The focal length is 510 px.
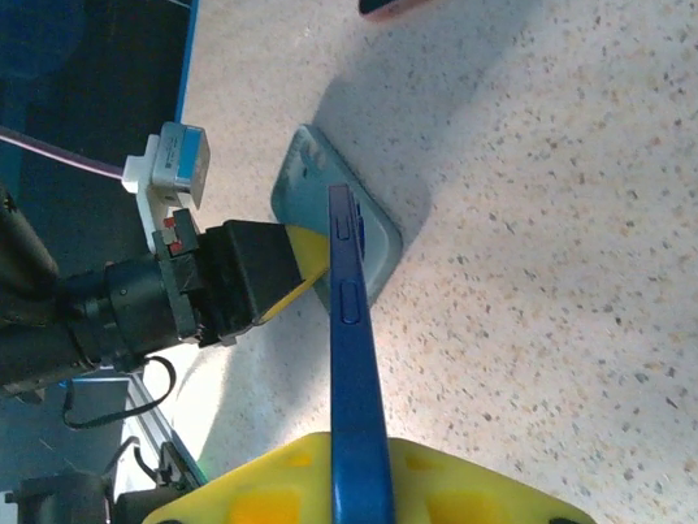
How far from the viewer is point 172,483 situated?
20.35 inches

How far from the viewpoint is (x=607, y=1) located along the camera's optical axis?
19.9 centimetres

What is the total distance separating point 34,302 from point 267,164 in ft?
0.76

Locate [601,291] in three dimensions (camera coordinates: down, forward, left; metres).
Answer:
(0.011, 0.188, -0.094)

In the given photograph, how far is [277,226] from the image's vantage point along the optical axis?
0.979 ft

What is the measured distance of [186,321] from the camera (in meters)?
0.25

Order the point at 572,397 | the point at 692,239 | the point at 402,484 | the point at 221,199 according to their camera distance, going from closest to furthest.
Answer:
the point at 402,484 → the point at 692,239 → the point at 572,397 → the point at 221,199

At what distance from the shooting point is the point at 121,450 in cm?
72.0

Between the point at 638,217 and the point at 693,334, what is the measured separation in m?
0.04

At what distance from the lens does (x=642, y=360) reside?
0.17 meters

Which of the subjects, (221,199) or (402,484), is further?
(221,199)

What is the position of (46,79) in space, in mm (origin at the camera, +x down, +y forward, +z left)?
(-226, 640, 377)

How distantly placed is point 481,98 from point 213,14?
1.542 ft

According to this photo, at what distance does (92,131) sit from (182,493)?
47.2cm

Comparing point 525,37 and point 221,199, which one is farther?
point 221,199

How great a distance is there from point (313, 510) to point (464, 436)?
18.3 centimetres

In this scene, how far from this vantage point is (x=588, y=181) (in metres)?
0.20

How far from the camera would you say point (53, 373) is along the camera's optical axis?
0.27m

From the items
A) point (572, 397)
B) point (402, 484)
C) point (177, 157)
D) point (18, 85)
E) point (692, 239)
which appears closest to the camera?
point (402, 484)

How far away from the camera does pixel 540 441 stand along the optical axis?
20.1cm

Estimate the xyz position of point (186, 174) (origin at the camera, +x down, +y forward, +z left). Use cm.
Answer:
(-5.0, 29.6, 9.4)

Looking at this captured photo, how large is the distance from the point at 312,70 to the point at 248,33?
0.510 feet
